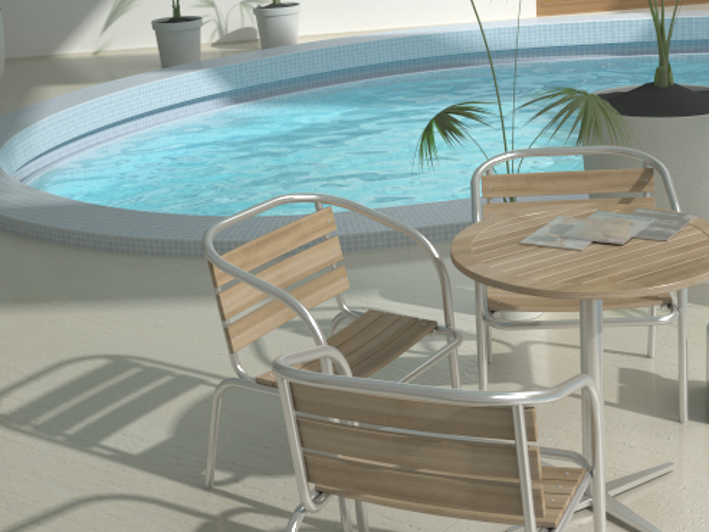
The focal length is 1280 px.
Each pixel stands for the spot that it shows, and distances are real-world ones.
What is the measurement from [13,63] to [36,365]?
701 centimetres

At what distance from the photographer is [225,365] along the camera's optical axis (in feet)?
14.6

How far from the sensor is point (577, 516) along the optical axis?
3.34 meters

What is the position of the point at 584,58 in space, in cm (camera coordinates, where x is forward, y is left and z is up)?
(1104, -202, 182)

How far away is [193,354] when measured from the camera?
456 centimetres

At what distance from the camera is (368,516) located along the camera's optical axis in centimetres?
342

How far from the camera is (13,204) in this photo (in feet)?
20.7

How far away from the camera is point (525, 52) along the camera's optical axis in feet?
36.4

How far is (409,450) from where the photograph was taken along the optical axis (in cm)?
256

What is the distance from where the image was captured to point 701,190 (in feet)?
15.9

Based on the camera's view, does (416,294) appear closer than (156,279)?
Yes

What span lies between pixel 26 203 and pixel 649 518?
12.9 ft

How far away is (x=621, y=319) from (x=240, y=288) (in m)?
1.09

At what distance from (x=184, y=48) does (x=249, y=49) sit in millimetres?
860

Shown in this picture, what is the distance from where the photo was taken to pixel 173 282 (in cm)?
530

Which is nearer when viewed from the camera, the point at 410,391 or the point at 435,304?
the point at 410,391

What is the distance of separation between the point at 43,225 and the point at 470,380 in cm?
258

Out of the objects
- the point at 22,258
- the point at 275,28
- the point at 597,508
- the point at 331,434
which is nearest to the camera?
the point at 331,434

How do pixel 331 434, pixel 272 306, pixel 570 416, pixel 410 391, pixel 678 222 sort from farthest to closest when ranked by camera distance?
pixel 570 416
pixel 272 306
pixel 678 222
pixel 331 434
pixel 410 391

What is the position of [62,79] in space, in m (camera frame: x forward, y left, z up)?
(10.10, 2.30, 1.47)

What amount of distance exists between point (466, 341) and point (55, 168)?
182 inches

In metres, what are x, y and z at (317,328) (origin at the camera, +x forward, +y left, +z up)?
(3.19, 0.09, -0.15)

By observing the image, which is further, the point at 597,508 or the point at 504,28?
the point at 504,28
